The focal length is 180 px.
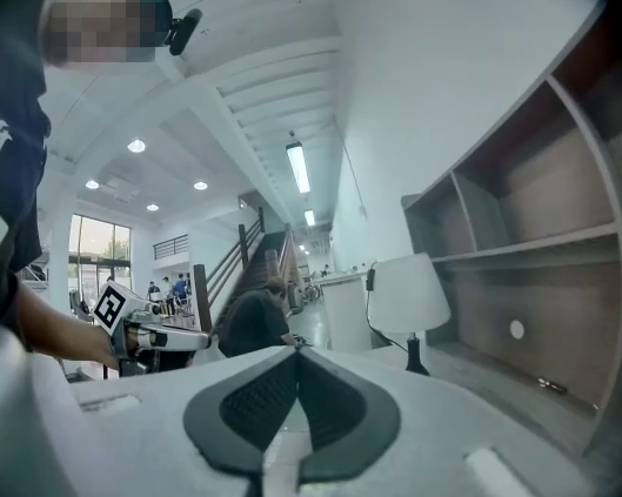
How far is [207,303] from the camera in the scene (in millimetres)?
2712

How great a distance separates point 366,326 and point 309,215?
271.4 centimetres

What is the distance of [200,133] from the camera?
1.925 metres

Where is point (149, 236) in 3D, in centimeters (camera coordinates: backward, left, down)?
(-355.6, 410.8, -36.2)

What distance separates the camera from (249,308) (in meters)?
1.313

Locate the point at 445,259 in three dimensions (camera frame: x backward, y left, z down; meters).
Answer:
(-0.468, -0.404, 0.027)

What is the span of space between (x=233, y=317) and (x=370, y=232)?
145.2 centimetres

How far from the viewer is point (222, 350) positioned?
1242mm

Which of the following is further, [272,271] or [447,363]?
[272,271]

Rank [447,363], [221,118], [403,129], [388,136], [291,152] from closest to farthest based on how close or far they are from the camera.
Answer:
1. [447,363]
2. [403,129]
3. [388,136]
4. [221,118]
5. [291,152]

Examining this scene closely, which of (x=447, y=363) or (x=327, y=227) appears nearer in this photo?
(x=447, y=363)

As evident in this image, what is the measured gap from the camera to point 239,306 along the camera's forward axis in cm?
133.3

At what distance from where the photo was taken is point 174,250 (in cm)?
335.3

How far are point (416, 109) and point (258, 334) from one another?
5.516 feet

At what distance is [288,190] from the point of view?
348.5cm

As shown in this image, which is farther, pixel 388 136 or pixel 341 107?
pixel 341 107

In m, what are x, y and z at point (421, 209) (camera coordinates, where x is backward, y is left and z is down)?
(-0.668, -0.455, -0.163)

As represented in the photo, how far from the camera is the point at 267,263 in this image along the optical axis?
264.0cm

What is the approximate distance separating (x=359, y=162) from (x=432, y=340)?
1.502 metres

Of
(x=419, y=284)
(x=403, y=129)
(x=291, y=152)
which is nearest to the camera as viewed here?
(x=419, y=284)

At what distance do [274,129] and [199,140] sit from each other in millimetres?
1106

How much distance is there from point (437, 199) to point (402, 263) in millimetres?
385

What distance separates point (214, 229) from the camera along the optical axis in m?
3.195
